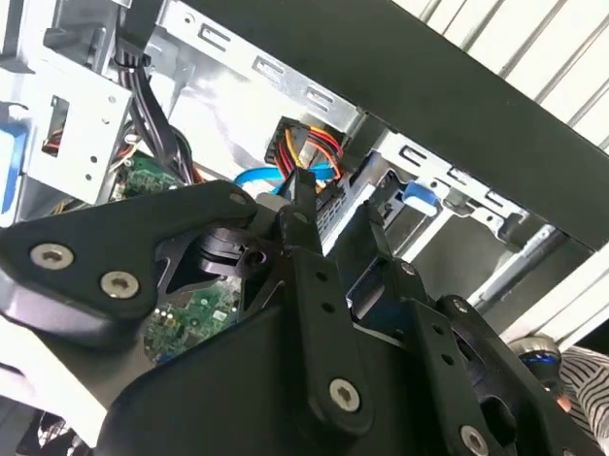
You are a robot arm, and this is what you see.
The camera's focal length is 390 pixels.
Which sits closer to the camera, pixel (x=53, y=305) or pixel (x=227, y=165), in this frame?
Pixel (x=53, y=305) is closest.
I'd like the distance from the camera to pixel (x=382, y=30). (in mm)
Approximately 136 mm.
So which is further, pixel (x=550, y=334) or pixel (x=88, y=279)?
That's pixel (x=550, y=334).
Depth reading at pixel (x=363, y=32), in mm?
136 mm from the camera.
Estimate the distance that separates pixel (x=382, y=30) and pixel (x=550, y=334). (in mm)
Straight line: 454 mm.
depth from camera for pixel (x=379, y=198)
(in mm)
198 mm or so.
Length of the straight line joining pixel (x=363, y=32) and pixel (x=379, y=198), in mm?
Looks like 85 mm.
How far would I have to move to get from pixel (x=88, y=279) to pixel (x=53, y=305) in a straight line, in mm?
approx 7 mm
